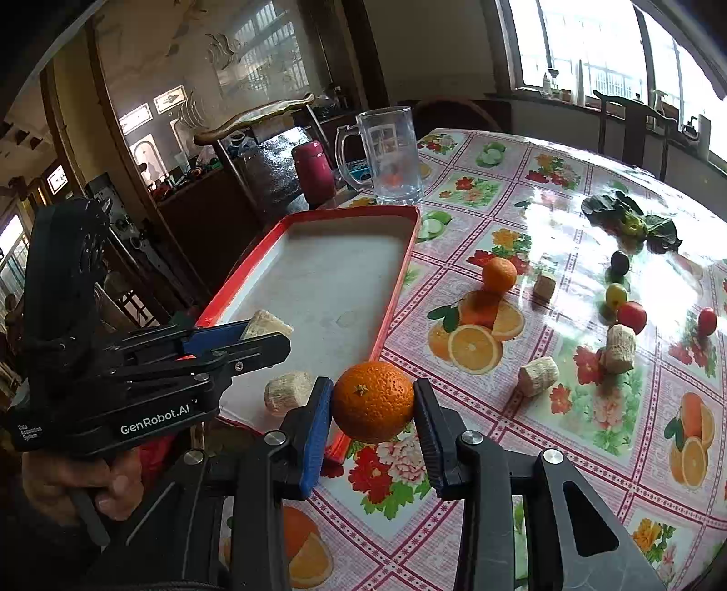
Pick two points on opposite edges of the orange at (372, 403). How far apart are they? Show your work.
Physical span ≈ 3.4 cm
Opposite edges: (372, 361), (372, 443)
Span in pixels = 443 − 361 = 82 px
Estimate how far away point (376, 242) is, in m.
0.341
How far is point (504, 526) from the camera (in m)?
0.041
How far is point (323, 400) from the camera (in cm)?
10.1
